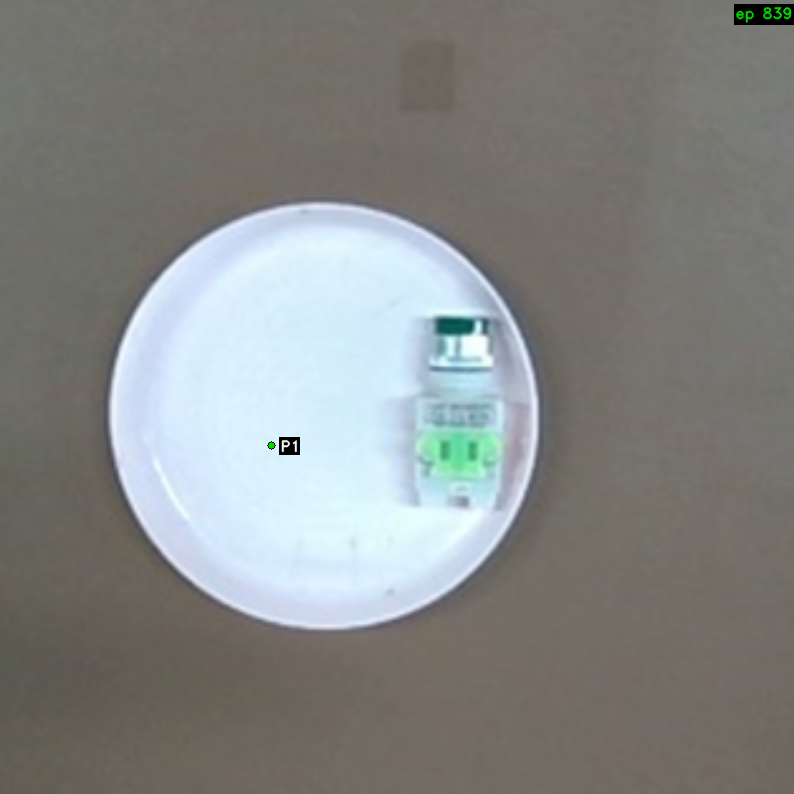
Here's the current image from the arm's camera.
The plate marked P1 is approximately 7.4in in width.
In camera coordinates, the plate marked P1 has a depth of 23.7in.
